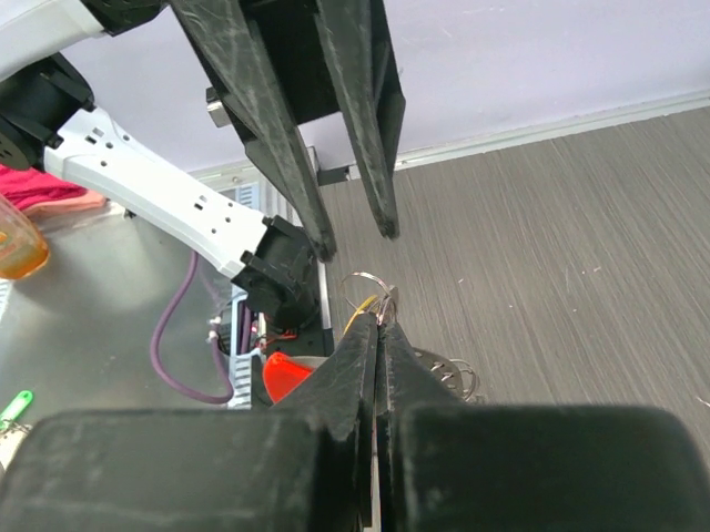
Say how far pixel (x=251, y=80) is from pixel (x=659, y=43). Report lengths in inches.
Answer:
About 31.2in.
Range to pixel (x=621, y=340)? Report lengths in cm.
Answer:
About 51.2cm.
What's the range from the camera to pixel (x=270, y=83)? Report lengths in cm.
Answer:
About 14.6cm.
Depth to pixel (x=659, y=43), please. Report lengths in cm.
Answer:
About 69.8cm.
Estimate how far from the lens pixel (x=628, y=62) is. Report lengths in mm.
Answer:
About 718mm.
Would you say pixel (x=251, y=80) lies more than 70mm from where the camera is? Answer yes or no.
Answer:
Yes.
